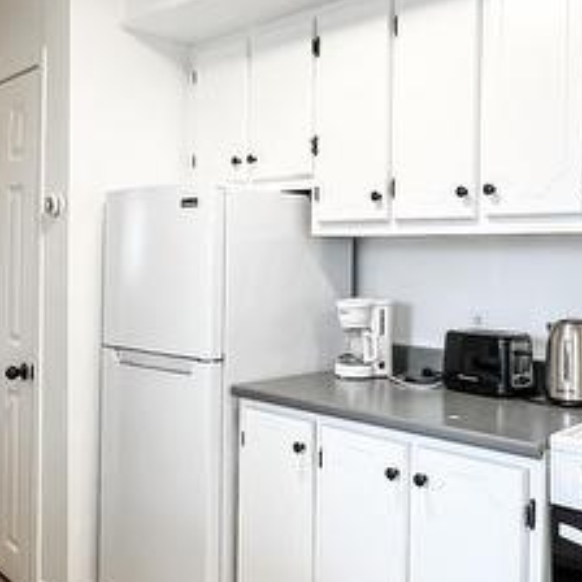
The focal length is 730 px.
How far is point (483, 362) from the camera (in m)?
2.248
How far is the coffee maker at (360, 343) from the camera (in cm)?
255.1
